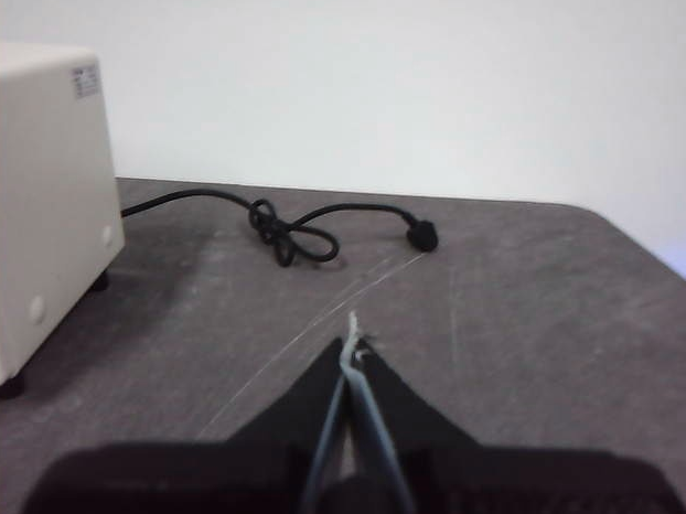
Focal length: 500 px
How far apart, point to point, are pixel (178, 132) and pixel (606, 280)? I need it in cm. 60.3 cm
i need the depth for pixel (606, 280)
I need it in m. 0.540 m.
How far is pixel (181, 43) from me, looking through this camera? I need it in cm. Looks like 68.3 cm.
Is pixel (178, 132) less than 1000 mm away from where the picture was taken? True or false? True
